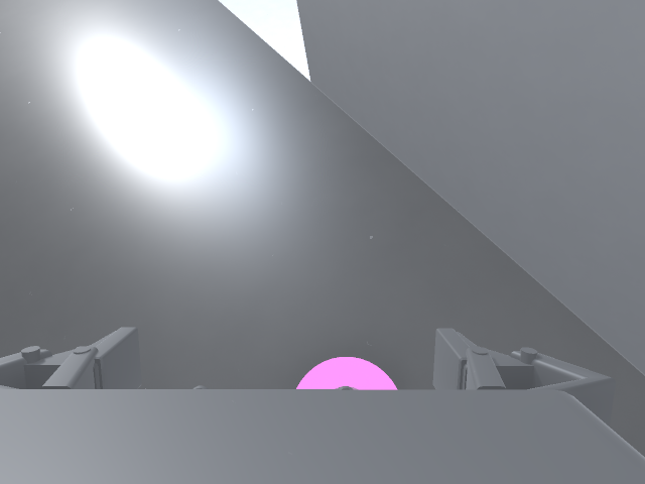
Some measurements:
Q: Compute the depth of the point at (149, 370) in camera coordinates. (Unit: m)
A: ~0.277 m.
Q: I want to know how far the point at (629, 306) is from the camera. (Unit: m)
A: ~0.682 m.
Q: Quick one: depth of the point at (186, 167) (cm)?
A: ~37.2 cm.
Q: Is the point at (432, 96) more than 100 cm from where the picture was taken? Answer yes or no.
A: No.
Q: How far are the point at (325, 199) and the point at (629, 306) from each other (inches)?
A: ~25.7 in.
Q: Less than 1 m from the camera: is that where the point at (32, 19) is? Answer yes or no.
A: Yes.
